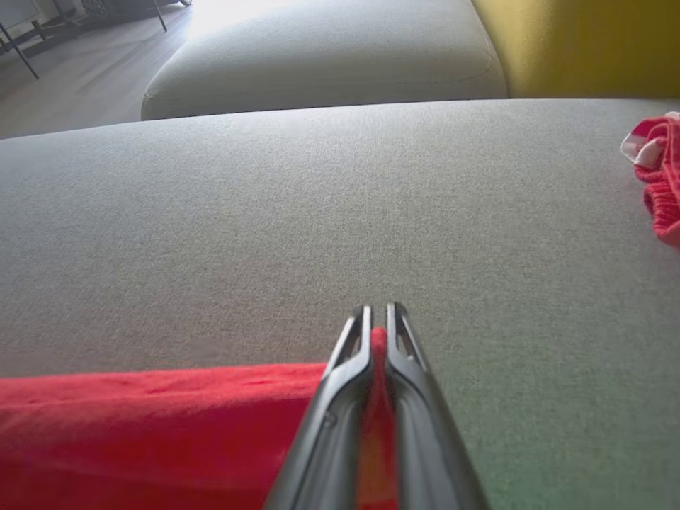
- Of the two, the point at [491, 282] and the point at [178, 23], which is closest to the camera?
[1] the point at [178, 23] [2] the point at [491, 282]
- [2]
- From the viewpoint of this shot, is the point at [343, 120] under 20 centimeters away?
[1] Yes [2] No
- [2]
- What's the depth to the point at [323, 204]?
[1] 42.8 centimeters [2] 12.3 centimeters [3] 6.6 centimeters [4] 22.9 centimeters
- [4]
